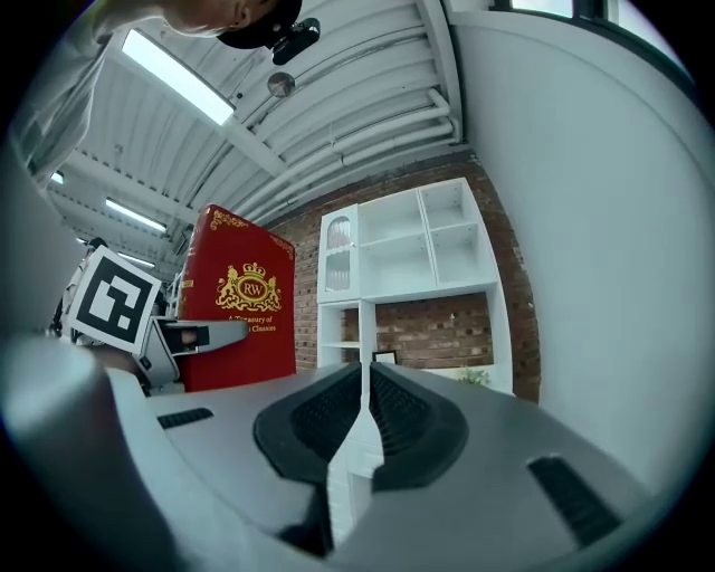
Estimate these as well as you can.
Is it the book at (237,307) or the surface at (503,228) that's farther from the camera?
The surface at (503,228).
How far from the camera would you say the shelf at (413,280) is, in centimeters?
106.2 cm.
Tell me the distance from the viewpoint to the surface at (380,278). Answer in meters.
1.169 m.
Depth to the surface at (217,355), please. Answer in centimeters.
15.4 cm.
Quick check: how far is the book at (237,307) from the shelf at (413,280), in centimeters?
100.9 cm.
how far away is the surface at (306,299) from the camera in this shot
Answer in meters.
1.510 m.
